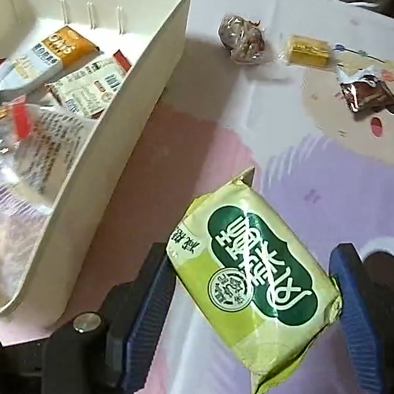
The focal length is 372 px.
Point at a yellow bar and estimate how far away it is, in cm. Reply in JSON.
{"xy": [308, 50], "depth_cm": 37.8}
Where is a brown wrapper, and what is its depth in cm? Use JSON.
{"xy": [367, 96], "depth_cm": 34.9}
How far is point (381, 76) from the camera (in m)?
0.401
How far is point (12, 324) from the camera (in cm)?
20.3
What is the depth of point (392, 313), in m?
0.084
